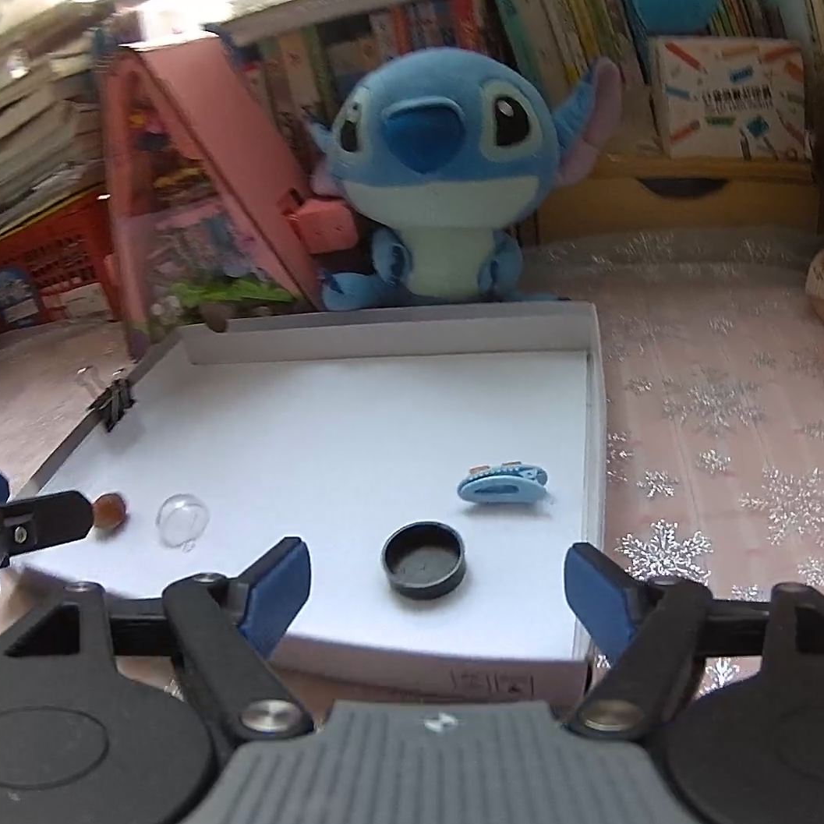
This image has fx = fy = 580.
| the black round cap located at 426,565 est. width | 3.3 cm |
